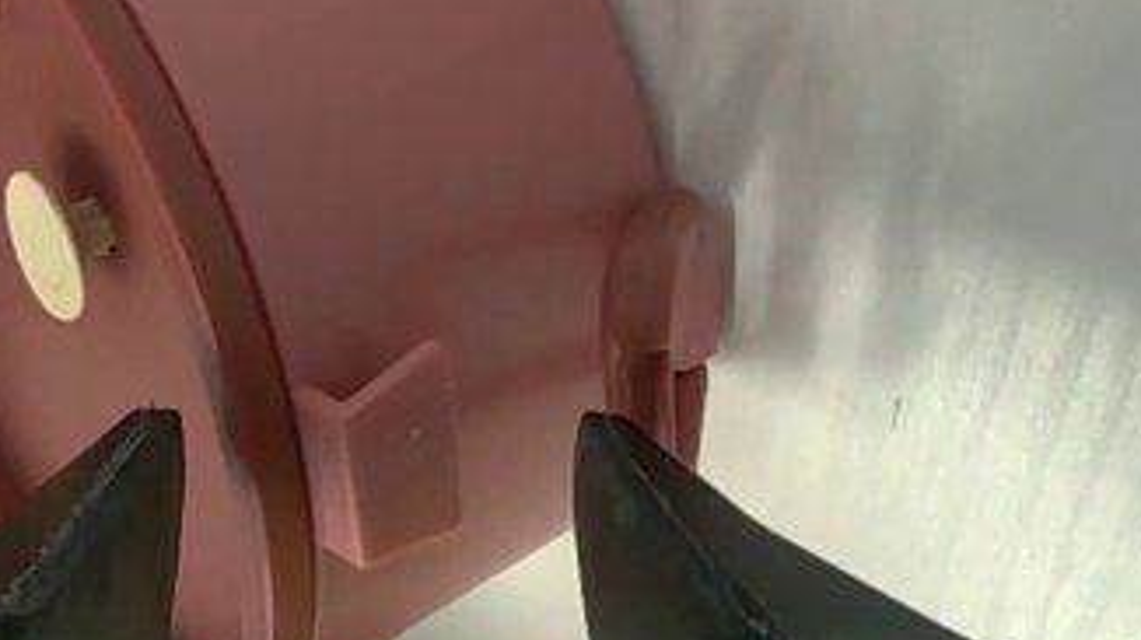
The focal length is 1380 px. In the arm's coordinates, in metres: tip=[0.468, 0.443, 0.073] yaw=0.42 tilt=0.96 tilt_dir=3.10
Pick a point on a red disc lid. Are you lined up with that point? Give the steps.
Red disc lid: at (33, 211)
Spot straight below the gripper: (375, 431)
Gap right in the picture ≈ -0.059 m
Gap up in the picture ≈ 0.007 m
Picture right, in the arm's axes = (cos(yaw), sin(yaw)) = (cos(0.42), sin(0.42)) = (0.913, 0.408)
Picture up, in the arm's axes = (-sin(yaw), cos(yaw)) = (-0.408, 0.913)
Move = gap right × picture right + gap up × picture up = -0.059 × (0.913, 0.408) + 0.007 × (-0.408, 0.913) = (-0.057, -0.018) m
Goal = tip + move = (0.468, 0.443) + (-0.057, -0.018) = (0.411, 0.425) m
Length of the move = √((-0.057)² + (-0.018)²) = 0.060 m
Lined up (within 0.02 m)? 0.060 ≥ 0.02, so no
